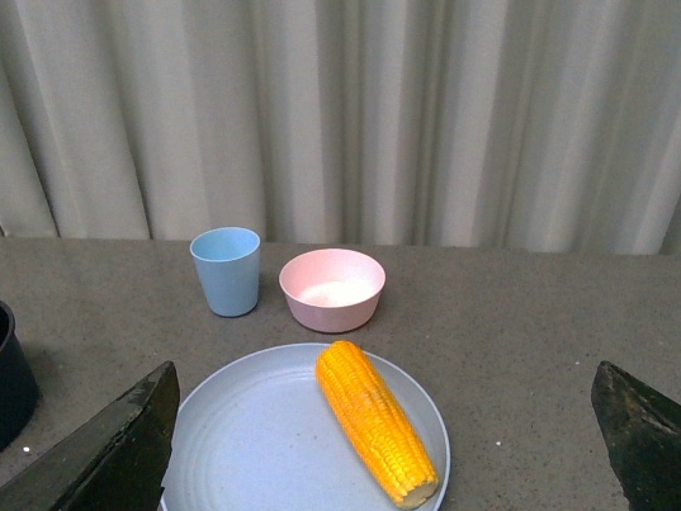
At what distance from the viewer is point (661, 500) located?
0.08 metres

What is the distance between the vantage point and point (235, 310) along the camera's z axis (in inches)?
22.69

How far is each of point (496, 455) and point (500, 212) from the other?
40.5 centimetres

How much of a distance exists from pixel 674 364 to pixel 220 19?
619mm

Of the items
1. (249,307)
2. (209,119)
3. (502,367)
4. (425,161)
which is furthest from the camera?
(425,161)

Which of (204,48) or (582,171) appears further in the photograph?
(582,171)

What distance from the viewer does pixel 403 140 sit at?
67.0 centimetres

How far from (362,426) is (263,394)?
11.6 cm

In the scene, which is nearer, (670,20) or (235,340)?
(235,340)

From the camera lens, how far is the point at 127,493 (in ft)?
0.26

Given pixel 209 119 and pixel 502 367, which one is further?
pixel 209 119

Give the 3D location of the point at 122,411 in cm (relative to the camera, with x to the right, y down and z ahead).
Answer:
(-3.5, 2.5, 8.1)

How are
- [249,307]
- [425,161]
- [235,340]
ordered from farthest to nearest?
[425,161], [249,307], [235,340]

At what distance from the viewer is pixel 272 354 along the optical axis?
1.586ft

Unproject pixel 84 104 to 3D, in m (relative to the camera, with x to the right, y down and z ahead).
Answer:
(-0.326, -0.192, 0.637)

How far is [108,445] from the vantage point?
2.89 inches

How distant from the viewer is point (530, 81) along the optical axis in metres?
0.65

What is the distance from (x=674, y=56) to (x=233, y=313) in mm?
602

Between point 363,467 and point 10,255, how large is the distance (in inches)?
23.88

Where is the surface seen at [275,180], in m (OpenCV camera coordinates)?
(-0.092, -0.106, 0.718)

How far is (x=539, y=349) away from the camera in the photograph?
529 mm

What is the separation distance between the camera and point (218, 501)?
0.37 metres

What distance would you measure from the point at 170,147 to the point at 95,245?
19.6 cm
